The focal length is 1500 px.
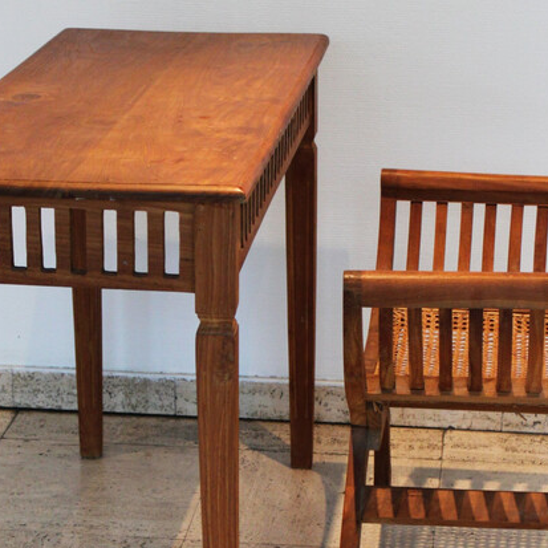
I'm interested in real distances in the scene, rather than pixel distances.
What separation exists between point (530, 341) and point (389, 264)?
667 millimetres

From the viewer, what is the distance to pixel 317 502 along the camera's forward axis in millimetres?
3256

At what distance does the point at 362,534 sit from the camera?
3.12 metres

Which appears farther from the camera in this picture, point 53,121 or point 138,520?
point 138,520

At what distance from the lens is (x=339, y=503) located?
325 centimetres

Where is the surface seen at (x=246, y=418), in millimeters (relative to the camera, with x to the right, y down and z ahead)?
(-69, 359, 3714)

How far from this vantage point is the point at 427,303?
2.34m

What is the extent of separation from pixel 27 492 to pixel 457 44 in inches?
54.4

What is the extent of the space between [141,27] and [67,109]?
88 cm

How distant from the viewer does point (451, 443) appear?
11.7 feet

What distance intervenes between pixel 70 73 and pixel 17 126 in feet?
1.38

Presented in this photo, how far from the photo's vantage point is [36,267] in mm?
2259

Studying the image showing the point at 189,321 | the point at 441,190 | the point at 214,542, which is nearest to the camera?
the point at 214,542

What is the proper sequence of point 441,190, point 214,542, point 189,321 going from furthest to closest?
point 189,321 → point 441,190 → point 214,542

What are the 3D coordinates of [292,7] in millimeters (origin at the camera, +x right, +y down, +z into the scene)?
(41, -595, 3386)

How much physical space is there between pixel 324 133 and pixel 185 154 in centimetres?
116

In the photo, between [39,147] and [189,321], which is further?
[189,321]

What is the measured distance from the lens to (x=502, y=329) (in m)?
2.39

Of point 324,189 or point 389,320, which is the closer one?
point 389,320

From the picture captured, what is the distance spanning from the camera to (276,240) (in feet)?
11.6

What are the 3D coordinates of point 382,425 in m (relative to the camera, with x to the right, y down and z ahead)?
(0.21, 0.29, 2.88)

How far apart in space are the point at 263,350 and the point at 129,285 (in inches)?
56.4

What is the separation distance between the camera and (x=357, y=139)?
3.46 m
